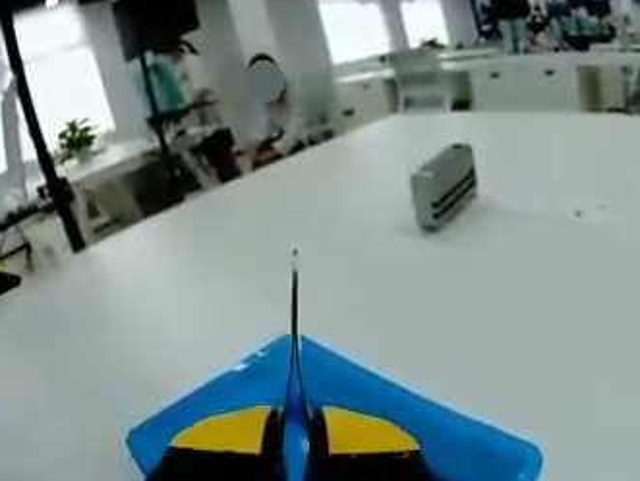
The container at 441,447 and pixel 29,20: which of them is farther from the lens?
pixel 29,20
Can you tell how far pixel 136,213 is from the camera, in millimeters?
2806 millimeters
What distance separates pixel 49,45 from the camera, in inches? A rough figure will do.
121 inches
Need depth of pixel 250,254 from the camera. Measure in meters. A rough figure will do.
0.50 meters
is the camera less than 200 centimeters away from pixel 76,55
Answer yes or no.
no
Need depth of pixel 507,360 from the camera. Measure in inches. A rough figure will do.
10 inches
